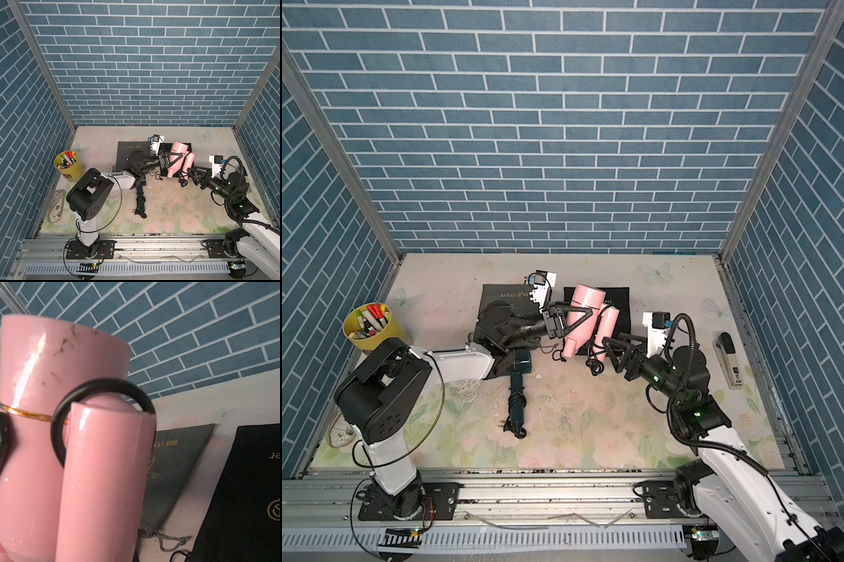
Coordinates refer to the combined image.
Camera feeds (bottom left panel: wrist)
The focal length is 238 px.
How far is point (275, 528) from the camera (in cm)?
28.4
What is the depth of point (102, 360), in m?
0.104
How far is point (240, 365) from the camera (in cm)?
54.4
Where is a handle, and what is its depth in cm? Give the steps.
Location: (98, 504)
Edge pixels: (60, 510), (139, 523)
Size in pixels = sqrt((139 - 60)^2 + (523 - 510)^2) = 80 px
Real size ≈ 3.1 cm
Distance = focal length * real size / size in pixels = 238 * 3.1 / 80 = 9.2 cm
